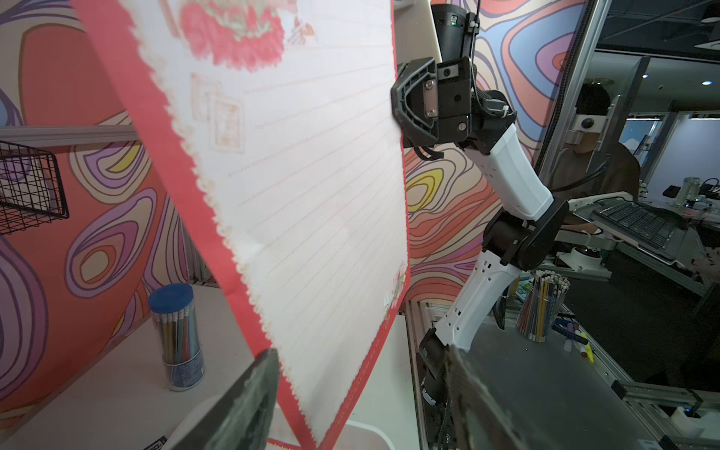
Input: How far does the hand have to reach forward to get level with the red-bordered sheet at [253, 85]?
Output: 2.4 centimetres.
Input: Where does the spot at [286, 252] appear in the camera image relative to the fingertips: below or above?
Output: Above.
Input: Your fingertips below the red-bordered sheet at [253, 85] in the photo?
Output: Yes.
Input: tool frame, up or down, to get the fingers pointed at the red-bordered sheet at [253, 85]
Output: Up.
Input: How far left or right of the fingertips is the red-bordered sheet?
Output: 3.3 centimetres left.
